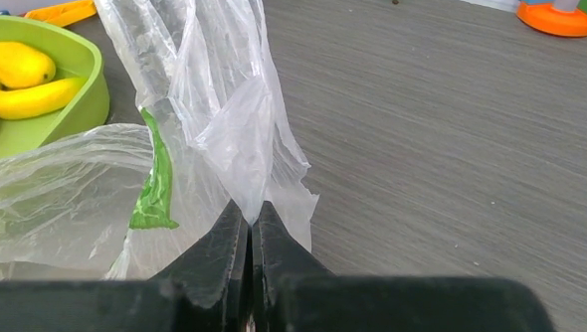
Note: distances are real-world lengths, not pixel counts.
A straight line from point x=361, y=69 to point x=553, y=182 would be 235 millimetres long.
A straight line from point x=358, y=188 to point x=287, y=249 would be 351 millimetres long.
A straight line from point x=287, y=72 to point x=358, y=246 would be 243 millimetres long.
